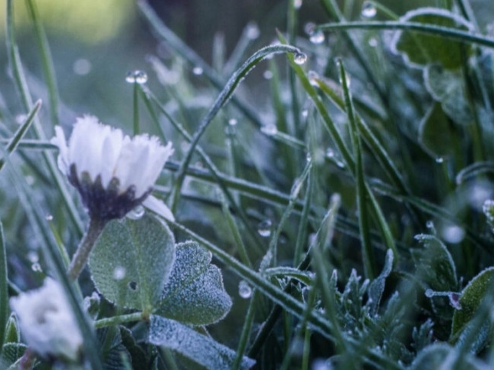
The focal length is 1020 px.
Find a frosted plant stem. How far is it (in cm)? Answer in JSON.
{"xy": [85, 247], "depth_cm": 13.5}
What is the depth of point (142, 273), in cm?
14.1
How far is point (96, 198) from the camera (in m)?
0.135
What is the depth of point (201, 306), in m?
0.143
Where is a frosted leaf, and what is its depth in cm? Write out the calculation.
Location: (194, 346)
Edges: (150, 325), (247, 369)
Size in the image = √((247 - 150)² + (369 - 325)²) = 107 px
True size ≈ 1.4 cm
Depth = focal length × true size / size in the image = 1020 × 1.4 / 107 = 13.3 cm
